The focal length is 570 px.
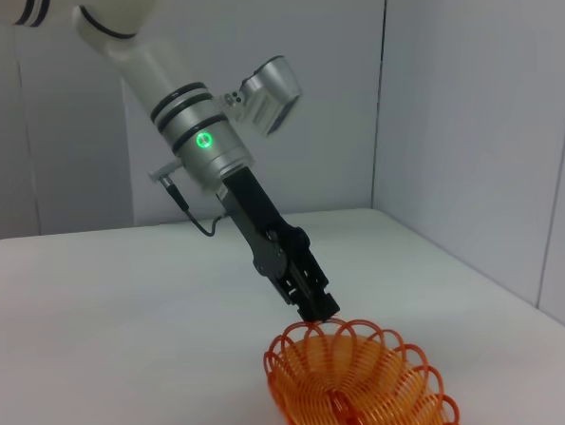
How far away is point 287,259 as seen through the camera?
1.450 feet

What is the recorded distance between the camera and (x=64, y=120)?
1166 mm

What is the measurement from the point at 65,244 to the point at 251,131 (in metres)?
0.317

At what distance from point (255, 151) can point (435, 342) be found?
0.452 meters

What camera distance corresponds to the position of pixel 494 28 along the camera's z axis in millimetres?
664

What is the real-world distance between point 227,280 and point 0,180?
2.308 ft

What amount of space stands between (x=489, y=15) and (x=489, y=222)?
242 millimetres

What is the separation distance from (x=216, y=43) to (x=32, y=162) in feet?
1.798

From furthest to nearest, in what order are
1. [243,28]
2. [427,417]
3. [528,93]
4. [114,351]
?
1. [243,28]
2. [528,93]
3. [114,351]
4. [427,417]

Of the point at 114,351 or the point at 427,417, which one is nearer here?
the point at 427,417

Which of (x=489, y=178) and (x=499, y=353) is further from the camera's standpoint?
(x=489, y=178)

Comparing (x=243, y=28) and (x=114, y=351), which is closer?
(x=114, y=351)

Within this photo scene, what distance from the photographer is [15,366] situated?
0.511 metres

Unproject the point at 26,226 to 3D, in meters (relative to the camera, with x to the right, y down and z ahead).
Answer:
(-0.533, 0.030, 1.211)

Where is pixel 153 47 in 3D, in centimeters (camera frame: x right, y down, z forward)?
(-10.2, -13.1, 45.9)

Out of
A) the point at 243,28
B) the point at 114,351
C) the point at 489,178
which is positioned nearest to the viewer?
the point at 114,351

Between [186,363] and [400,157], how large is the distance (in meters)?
0.509

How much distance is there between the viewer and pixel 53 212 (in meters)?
1.217

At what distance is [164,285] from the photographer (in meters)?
0.673

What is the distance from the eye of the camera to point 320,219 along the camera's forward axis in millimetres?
927

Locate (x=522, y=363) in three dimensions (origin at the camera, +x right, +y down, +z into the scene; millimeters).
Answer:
(221, 139, 532)

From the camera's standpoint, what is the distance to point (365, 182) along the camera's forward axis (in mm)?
979

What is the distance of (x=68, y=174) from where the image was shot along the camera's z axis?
1.201m
